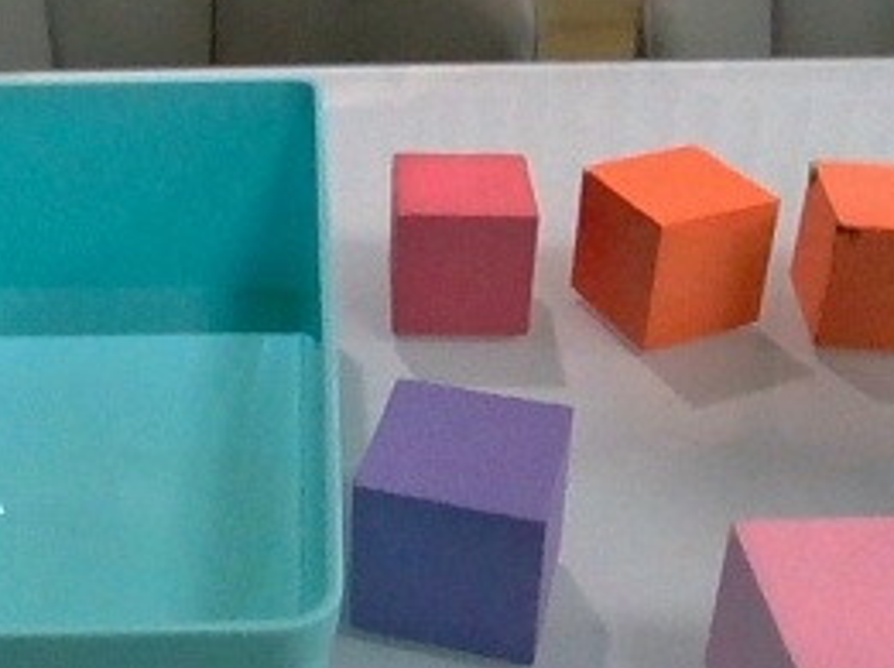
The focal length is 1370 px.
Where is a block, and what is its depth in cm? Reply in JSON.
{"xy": [854, 645], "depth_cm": 34.5}
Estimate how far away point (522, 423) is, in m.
0.43
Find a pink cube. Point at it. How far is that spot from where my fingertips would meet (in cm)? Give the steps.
Where the fingertips would meet: pixel (406, 562), depth: about 10.2 cm
Pink cube: pixel (467, 210), depth: about 56.1 cm
Ahead = object depth - fingertip depth = 56.1 - 10.2 = 45.9 cm
Right of the fingertips: about 6.5 cm
Down from the fingertips: about -4.7 cm
Total distance = sqrt(ahead^2 + right^2 + down^2) = sqrt(45.9^2 + 6.5^2 + (-4.7)^2) = 46.6 cm
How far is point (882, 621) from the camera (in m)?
0.35
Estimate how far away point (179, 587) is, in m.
0.46
